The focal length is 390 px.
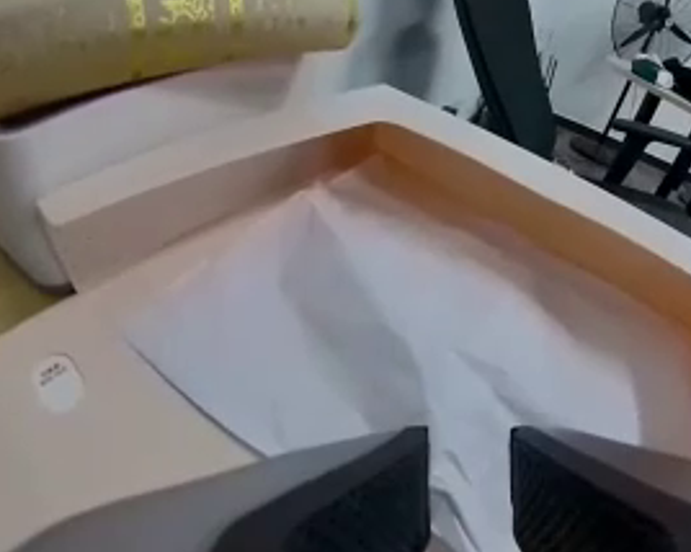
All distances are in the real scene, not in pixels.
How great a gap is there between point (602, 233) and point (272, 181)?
0.637 ft

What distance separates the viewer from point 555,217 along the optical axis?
0.193m

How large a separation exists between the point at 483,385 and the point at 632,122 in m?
1.160

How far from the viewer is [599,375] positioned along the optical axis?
15.9 centimetres

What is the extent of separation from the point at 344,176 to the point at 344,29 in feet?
0.313

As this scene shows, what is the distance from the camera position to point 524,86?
0.758 metres

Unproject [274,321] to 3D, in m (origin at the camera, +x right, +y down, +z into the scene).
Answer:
(-0.035, 0.022, 0.199)

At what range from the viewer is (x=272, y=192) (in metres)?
0.243

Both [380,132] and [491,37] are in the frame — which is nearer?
[380,132]

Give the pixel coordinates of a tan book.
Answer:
[137,9]

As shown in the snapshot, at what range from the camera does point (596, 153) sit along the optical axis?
2.300m

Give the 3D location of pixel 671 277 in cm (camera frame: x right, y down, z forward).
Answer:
(17.3, 0.4, 16.1)

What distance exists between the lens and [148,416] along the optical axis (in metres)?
0.166

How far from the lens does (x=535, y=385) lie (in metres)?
0.162

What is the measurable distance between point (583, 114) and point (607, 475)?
3238 millimetres

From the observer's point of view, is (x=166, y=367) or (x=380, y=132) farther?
(x=380, y=132)

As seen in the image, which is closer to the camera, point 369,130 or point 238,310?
point 238,310

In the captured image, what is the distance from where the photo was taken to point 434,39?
957 millimetres
